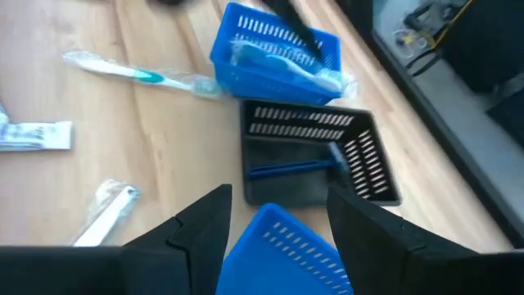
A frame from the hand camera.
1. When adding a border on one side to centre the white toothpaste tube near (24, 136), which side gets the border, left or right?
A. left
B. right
A
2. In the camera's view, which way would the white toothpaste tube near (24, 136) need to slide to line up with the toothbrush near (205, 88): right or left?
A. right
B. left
A
